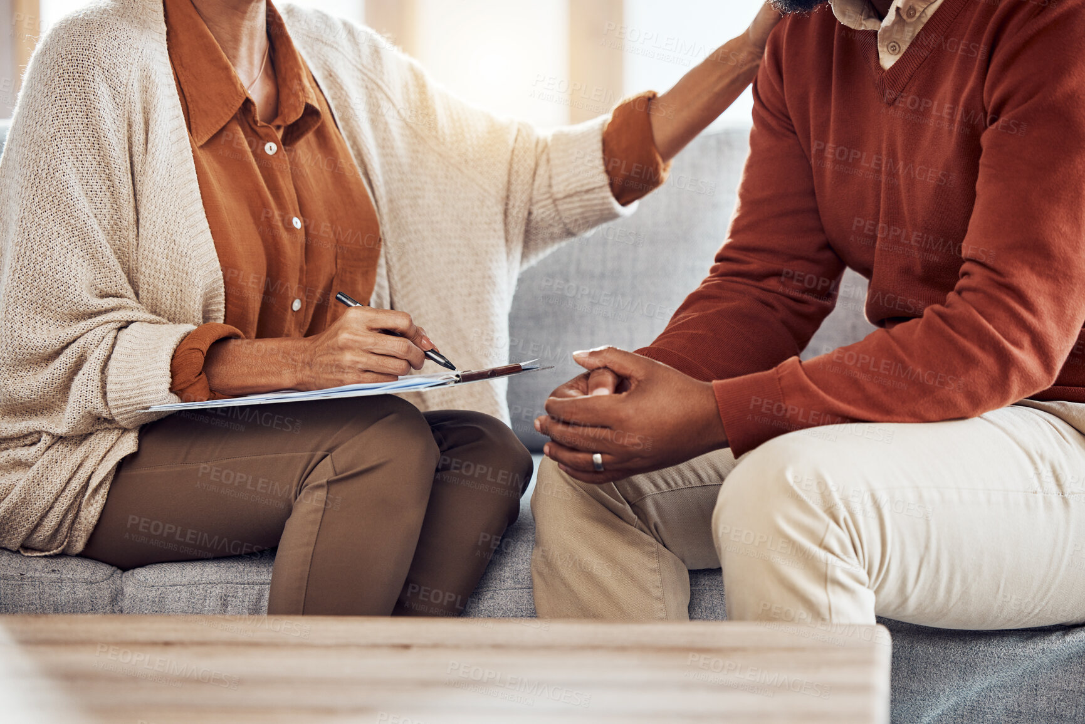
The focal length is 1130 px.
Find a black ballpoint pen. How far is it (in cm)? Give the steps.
Pixel: (427, 353)
Endpoints: (336, 294), (455, 369)
Size in the image = √((455 − 336)² + (369 − 294)²) = 141 px
Actual size ≈ 12.4 cm
Distance = focal length × actual size ÷ size in the image = 1130 × 12.4 ÷ 141 = 99.4 cm
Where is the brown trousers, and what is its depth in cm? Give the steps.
Pixel: (322, 501)
Endpoints: (108, 497), (518, 507)
Size in the image = √((518 − 108)² + (507 − 497)²) = 410 px
Actual size ≈ 34.0 cm
Distance = focal length × actual size ÷ size in the image = 1130 × 34.0 ÷ 410 = 93.7 cm
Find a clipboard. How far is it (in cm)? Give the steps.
Pixel: (361, 388)
Endpoints: (146, 412), (547, 369)
Size in the image = √((547 − 146)² + (412 − 369)²) = 403 px
Actual size ≈ 30.0 cm
Distance = focal length × actual size ÷ size in the image = 1130 × 30.0 ÷ 403 = 84.1 cm
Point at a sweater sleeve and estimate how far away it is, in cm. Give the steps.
Pixel: (760, 262)
Endpoints: (730, 376), (776, 34)
Size in the image = √((776 − 730)² + (376 − 34)²) = 345 px
Actual size ≈ 31.9 cm
Distance = focal length × actual size ÷ size in the image = 1130 × 31.9 ÷ 345 = 104.5 cm
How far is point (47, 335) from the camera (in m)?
0.918
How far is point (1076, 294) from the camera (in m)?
0.779
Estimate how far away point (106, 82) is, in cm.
97.2
